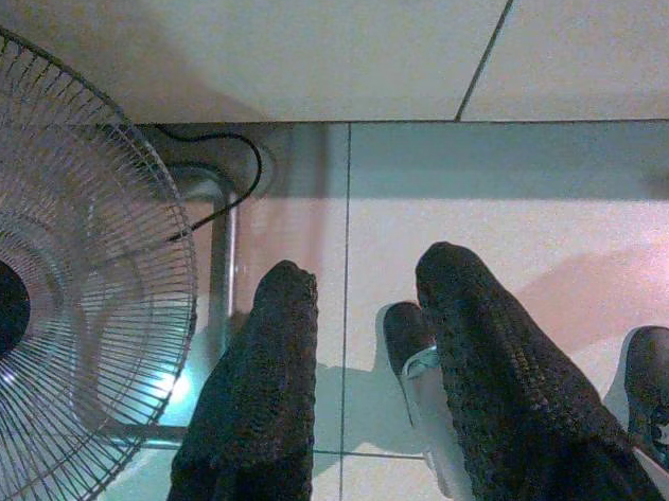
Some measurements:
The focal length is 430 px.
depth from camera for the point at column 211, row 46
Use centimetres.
42.2 cm.
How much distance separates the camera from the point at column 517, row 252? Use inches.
24.4 in.
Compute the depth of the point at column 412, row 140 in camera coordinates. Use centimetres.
64.8 cm.
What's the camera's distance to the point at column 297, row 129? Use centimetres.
67.1 cm.
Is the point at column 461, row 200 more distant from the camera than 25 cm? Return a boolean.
True
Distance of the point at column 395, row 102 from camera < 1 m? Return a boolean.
True
